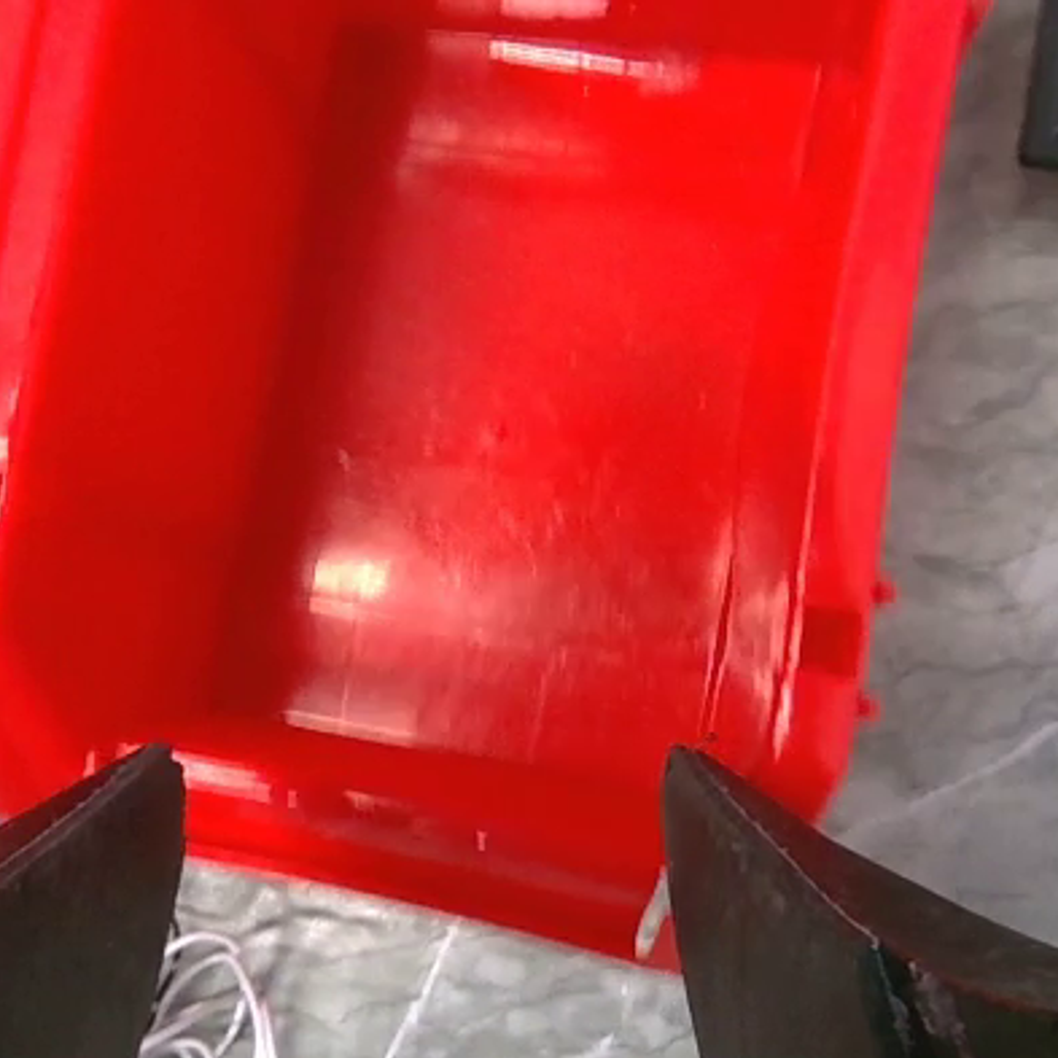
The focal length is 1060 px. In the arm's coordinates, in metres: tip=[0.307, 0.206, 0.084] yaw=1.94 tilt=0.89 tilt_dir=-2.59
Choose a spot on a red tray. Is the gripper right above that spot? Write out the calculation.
Red tray: pixel (359, 402)
Where the gripper would land: (506, 732)
Error right in the image ≈ -0.030 m
Error up in the image ≈ 0.066 m
Image right, in the arm's axes = (cos(yaw), sin(yaw)) = (cos(1.94), sin(1.94)) = (-0.361, 0.933)
Image up, in the arm's axes = (-sin(yaw), cos(yaw)) = (-0.933, -0.361)
Move = error right × image right + error up × image up = -0.030 × (-0.361, 0.933) + 0.066 × (-0.933, -0.361) = (-0.051, -0.052) m
Target = tip + move = (0.307, 0.206) + (-0.051, -0.052) = (0.256, 0.154) m
Length of the move = √((-0.051)² + (-0.052)²) = 0.073 m
Lined up (within 0.02 m)? 0.073 ≥ 0.02, so no
